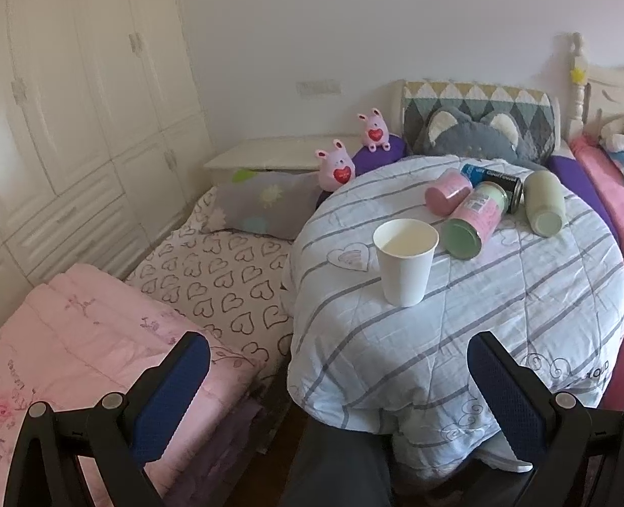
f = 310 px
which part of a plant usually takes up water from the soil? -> the roots
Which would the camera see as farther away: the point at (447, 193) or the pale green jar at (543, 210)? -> the point at (447, 193)
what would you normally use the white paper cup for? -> holding a drink
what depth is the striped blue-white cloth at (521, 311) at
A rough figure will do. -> 31 centimetres
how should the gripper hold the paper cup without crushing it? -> close gently around its sides and stop as soon as it's held, since paper dents easily.
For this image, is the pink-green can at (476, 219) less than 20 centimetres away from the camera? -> no
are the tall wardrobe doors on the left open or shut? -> the wardrobe doors are shut.
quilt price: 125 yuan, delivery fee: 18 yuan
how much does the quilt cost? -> 125 yuan
